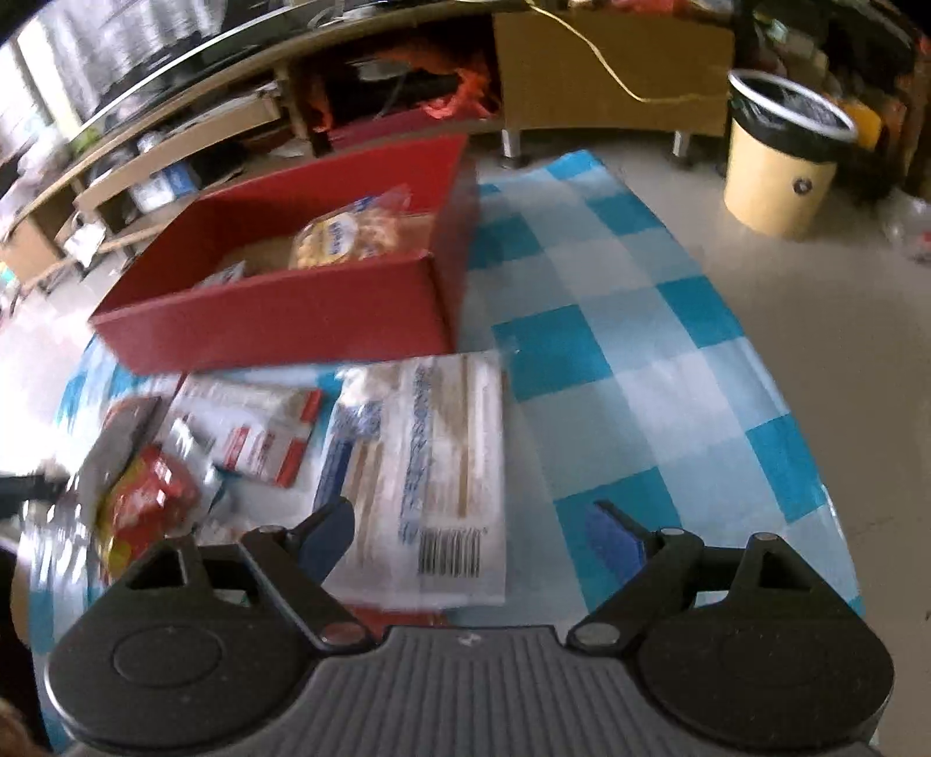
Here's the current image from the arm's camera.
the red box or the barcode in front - The barcode.
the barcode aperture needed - 2.4 centimetres.
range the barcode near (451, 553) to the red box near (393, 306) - 12.3 centimetres.
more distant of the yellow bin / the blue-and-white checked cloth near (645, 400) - The yellow bin.
